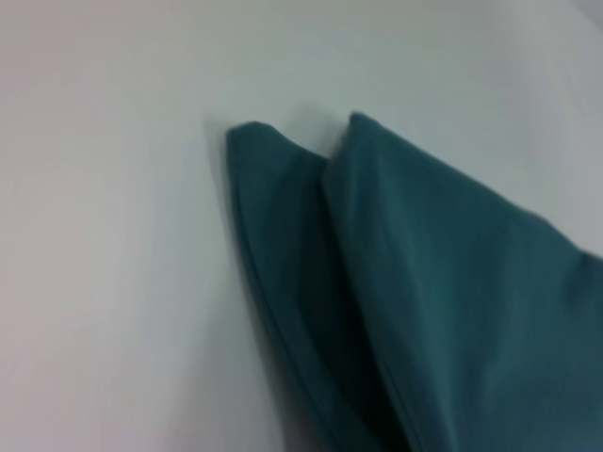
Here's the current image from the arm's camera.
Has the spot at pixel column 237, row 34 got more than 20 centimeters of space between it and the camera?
yes
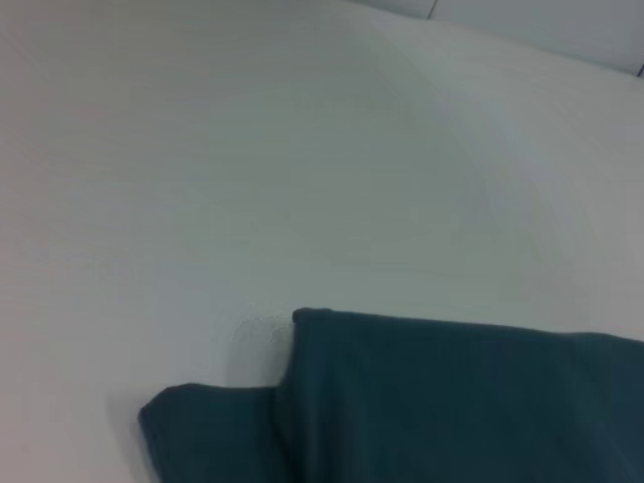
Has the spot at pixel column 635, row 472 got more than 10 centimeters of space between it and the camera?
yes
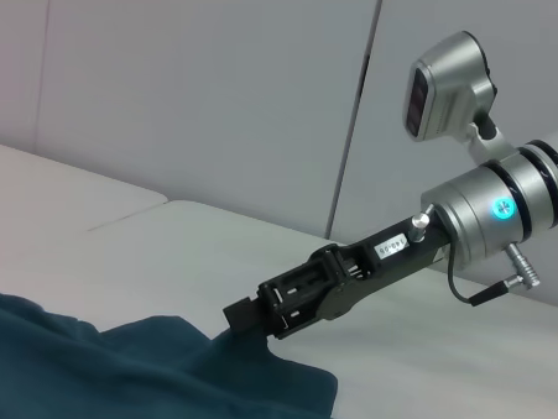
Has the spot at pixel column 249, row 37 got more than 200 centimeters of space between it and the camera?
no
